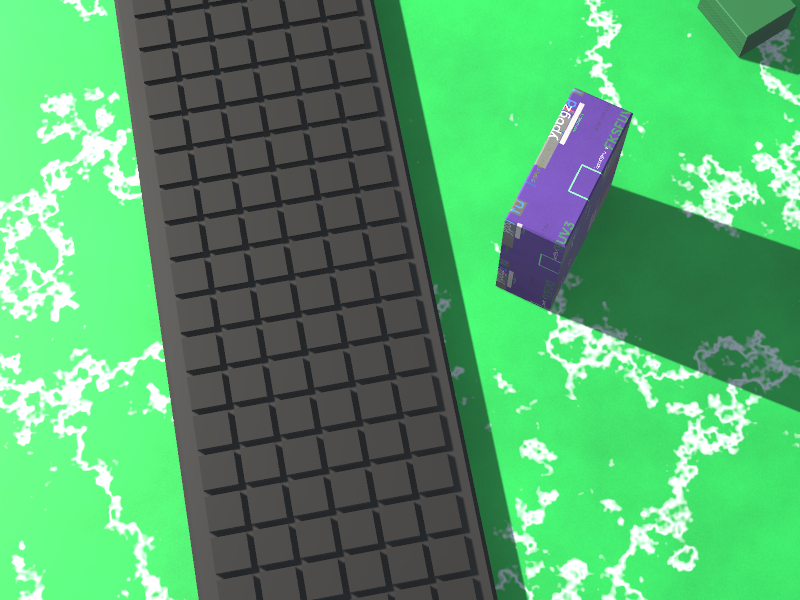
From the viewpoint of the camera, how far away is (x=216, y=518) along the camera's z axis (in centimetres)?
66.2

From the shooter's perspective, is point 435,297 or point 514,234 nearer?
point 514,234

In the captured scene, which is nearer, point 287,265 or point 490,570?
point 490,570

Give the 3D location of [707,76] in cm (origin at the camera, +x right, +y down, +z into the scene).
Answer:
(15.6, -11.3, 74.9)

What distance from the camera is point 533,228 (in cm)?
63.1

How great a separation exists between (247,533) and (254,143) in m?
0.19

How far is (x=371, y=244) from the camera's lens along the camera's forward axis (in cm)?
70.4

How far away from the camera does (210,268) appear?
2.310 feet

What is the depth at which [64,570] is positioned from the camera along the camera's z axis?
2.205ft

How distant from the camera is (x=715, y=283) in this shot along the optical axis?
0.71m

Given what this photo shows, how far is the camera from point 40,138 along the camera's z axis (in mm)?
743

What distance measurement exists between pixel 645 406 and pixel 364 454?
134mm

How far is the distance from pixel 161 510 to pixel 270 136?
0.19 m

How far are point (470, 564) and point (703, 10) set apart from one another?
0.31 m

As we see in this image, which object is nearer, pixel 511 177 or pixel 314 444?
pixel 314 444

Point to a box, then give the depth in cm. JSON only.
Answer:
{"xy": [561, 198], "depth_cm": 63.6}

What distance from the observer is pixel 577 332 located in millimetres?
706

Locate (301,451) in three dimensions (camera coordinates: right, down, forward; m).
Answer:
(-0.045, 0.069, 0.671)
